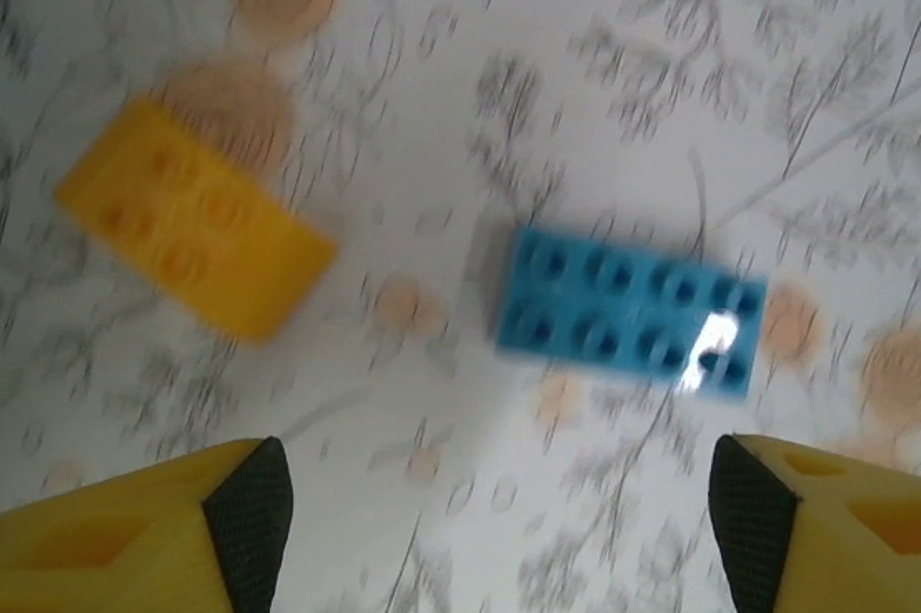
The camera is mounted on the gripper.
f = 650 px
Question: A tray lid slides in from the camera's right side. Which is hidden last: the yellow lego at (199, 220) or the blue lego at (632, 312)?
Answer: the yellow lego

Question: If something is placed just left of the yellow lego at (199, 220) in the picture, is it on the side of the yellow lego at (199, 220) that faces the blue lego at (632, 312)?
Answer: no

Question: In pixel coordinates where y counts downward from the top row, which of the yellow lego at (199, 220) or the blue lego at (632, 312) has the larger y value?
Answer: the blue lego

